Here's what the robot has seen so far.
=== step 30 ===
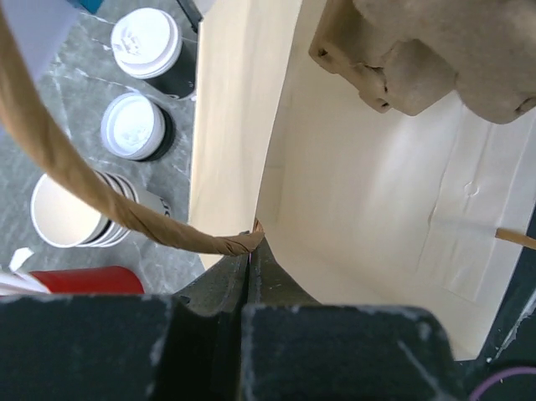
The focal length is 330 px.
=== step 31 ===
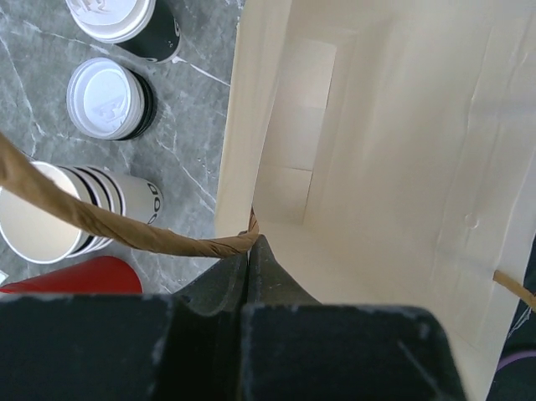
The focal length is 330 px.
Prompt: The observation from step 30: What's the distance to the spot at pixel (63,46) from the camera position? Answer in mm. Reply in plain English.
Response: The spot at pixel (63,46) sits 575 millimeters from the camera.

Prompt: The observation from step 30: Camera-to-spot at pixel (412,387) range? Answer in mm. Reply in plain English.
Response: Seen from the camera, the spot at pixel (412,387) lies at a depth of 29 millimeters.

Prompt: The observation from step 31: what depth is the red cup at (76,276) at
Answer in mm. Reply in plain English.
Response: The camera is separated from the red cup at (76,276) by 373 millimeters.

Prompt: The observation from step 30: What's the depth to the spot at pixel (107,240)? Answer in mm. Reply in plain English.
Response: The spot at pixel (107,240) sits 356 millimeters from the camera.

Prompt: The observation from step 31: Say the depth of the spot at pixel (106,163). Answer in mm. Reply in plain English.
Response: The distance between the camera and the spot at pixel (106,163) comes out to 449 millimeters.

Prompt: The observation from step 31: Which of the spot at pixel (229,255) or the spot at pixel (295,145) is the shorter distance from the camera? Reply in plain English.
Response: From the camera's viewpoint, the closer of the spot at pixel (229,255) and the spot at pixel (295,145) is the spot at pixel (229,255).

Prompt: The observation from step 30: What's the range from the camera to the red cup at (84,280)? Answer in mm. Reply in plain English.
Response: The range from the camera to the red cup at (84,280) is 392 millimeters.

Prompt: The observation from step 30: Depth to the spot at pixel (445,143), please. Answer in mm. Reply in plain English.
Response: Along the camera's viewing axis, the spot at pixel (445,143) is 171 millimeters out.

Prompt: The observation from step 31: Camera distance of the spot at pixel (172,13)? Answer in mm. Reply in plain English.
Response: From the lens, the spot at pixel (172,13) is about 385 millimeters away.

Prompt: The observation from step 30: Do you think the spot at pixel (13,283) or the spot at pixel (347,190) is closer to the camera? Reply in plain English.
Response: Looking at the spot at pixel (13,283) and the spot at pixel (347,190), the camera sits closer to the spot at pixel (347,190).

